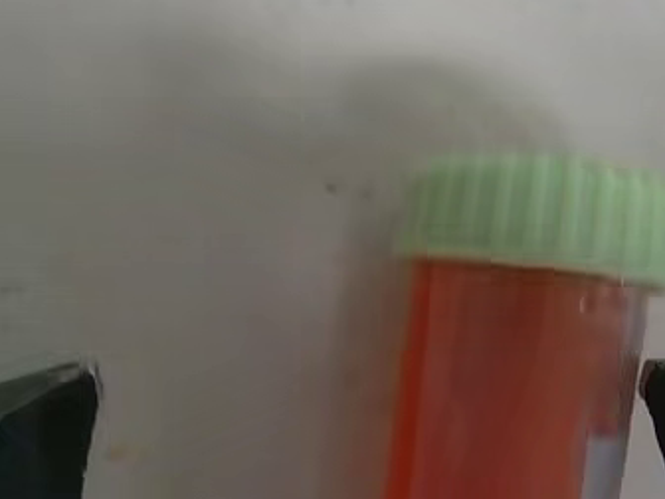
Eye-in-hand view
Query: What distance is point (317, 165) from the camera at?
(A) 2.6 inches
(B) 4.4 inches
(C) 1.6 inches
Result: (B) 4.4 inches
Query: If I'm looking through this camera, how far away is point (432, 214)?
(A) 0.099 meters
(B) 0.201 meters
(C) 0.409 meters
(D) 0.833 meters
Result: (A) 0.099 meters
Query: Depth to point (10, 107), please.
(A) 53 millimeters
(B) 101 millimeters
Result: (B) 101 millimeters
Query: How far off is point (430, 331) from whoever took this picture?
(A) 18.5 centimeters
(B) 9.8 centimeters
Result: (B) 9.8 centimeters
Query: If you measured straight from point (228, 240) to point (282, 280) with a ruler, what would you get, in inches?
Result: 0.4 inches
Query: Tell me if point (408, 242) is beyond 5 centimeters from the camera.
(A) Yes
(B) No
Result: (A) Yes
